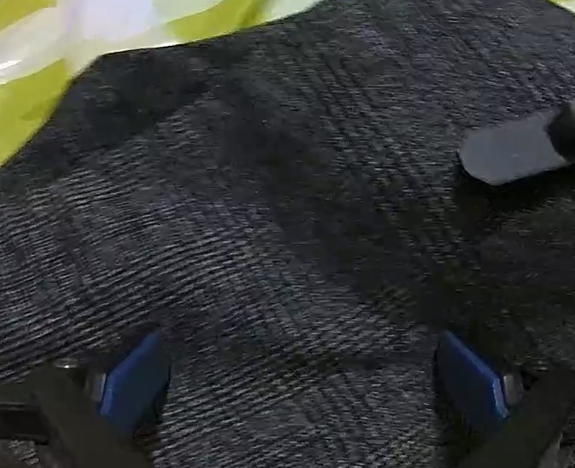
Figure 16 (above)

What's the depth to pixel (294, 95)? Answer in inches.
7.2
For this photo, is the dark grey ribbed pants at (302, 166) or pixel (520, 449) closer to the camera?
pixel (520, 449)
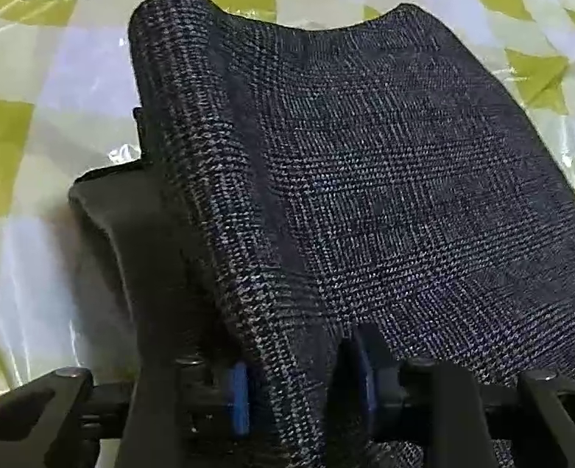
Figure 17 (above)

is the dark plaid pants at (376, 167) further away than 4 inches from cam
Yes
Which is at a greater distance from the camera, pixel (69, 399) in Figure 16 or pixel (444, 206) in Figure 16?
pixel (444, 206) in Figure 16
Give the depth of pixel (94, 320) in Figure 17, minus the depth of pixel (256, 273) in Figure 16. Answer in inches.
1.2
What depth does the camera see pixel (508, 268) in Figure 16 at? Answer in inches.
6.0
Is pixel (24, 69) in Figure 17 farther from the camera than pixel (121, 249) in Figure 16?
Yes
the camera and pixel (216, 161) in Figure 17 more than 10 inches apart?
No
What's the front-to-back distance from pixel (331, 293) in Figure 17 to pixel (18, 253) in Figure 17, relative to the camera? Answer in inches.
1.5
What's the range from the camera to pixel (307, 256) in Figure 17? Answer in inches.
6.2
